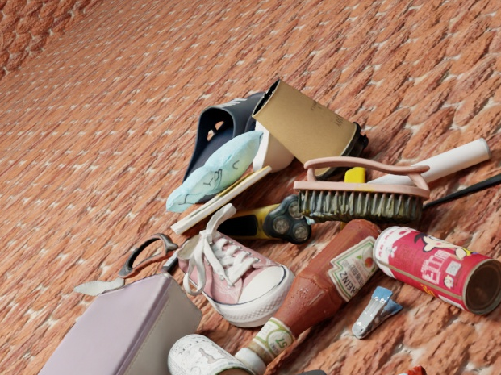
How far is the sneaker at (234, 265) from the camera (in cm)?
88.5
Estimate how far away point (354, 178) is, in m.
0.91
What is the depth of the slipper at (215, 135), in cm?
118.6
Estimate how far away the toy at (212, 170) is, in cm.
104.6
